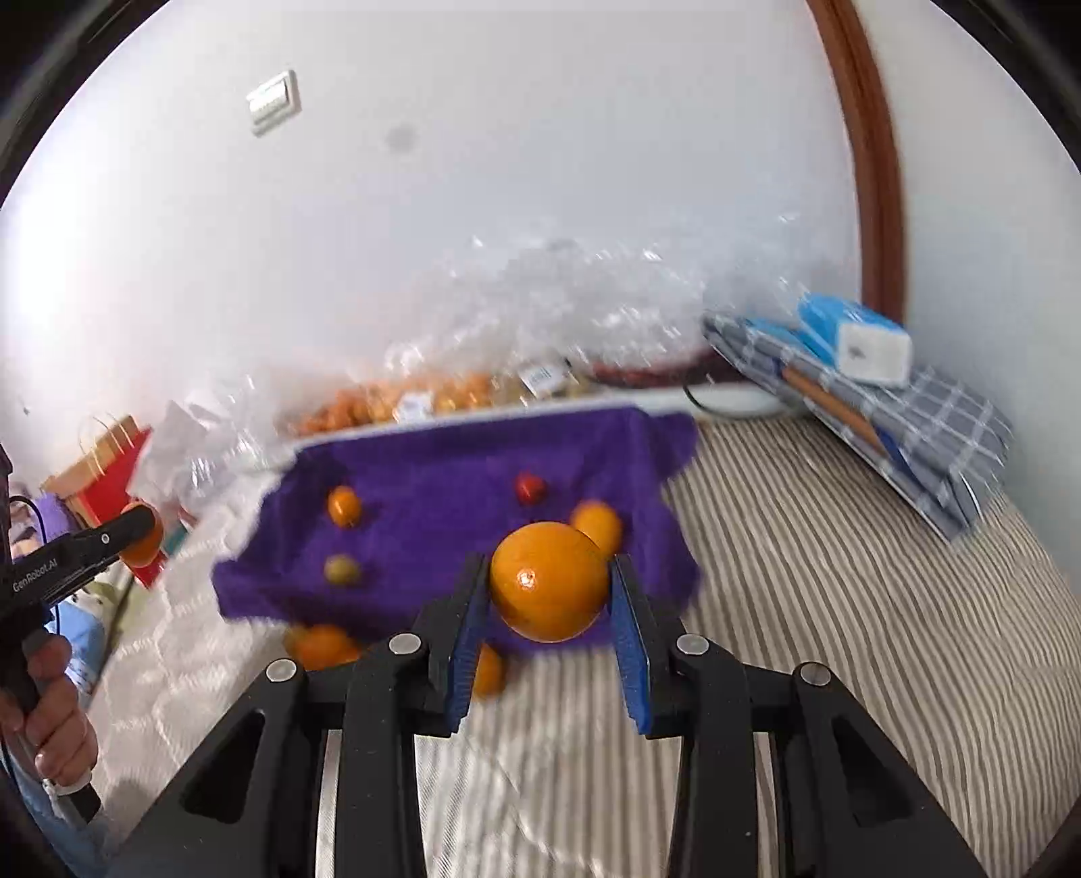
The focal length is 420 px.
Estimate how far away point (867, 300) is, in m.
0.439
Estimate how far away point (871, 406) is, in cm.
23.4
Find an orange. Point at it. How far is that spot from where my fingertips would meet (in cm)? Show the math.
Where the fingertips would meet: at (552, 574), depth ~ 12.9 cm
Orange: at (549, 574), depth ~ 10.3 cm
Forward = object depth - fingertip depth = 10.3 - 12.9 = -2.6 cm
Right of the fingertips ~ -0.1 cm
Down from the fingertips ~ -0.8 cm
Distance = sqrt(forward**2 + right**2 + down**2) = sqrt((-2.6)**2 + (-0.1)**2 + (-0.8)**2) = 2.7 cm
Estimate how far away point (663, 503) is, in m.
0.245
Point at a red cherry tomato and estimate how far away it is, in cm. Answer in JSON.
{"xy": [531, 489], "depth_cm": 30.4}
